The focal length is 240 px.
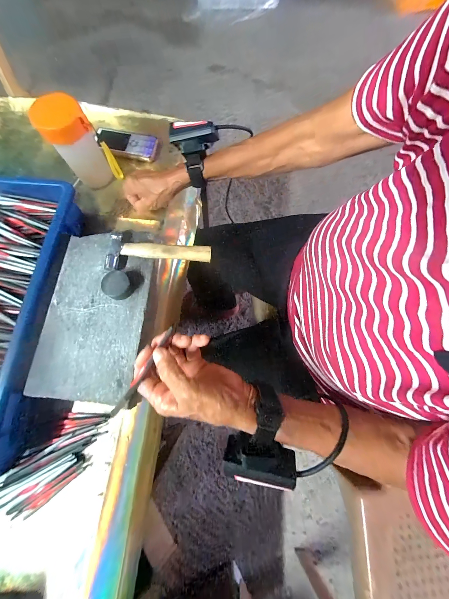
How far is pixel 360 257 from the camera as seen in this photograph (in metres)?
0.225

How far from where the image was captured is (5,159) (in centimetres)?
44.4

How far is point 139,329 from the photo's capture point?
324mm

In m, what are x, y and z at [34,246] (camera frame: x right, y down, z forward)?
(-0.290, -0.083, 0.353)

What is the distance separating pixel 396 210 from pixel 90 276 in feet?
1.220

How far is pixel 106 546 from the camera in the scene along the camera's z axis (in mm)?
309

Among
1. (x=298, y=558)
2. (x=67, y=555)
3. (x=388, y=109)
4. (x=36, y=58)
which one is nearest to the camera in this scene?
(x=388, y=109)

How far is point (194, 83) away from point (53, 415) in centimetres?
170.0

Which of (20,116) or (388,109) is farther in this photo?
(20,116)

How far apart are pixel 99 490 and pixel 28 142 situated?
63.3 cm

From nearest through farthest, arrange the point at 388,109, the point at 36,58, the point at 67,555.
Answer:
the point at 388,109, the point at 67,555, the point at 36,58

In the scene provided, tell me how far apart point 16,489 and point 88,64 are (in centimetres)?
194.5

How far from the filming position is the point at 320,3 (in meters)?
1.535

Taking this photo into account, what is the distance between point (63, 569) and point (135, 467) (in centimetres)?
12.0

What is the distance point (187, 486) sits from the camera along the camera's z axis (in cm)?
78.4

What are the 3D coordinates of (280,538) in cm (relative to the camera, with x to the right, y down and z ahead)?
(17.2, 73.4, 76.7)

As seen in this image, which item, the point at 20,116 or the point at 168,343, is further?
the point at 20,116

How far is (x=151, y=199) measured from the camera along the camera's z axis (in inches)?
14.90

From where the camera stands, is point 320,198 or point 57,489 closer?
point 57,489

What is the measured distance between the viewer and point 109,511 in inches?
12.48

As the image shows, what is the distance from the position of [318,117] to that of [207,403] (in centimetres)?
34.2

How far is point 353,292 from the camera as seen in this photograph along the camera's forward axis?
0.764 ft

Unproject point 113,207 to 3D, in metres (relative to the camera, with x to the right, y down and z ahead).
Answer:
(-0.209, -0.174, 0.432)
